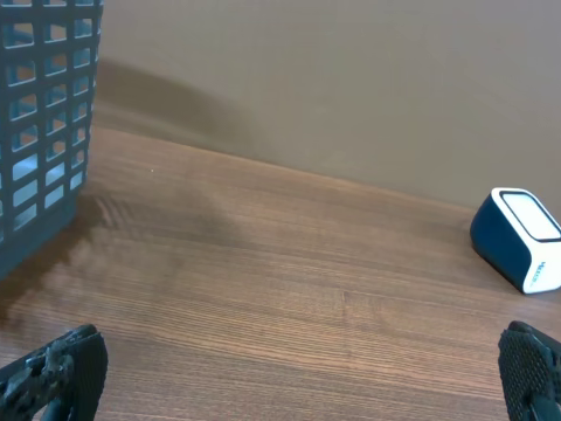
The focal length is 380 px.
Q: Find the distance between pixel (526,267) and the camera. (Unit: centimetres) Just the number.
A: 43.2
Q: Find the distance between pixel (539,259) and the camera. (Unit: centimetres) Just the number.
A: 42.4
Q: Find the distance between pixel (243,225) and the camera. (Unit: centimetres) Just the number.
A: 45.7
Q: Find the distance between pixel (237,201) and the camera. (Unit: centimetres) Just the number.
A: 50.4
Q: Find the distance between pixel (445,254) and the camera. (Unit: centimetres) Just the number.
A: 49.3
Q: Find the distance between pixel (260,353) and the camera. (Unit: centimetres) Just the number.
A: 30.3
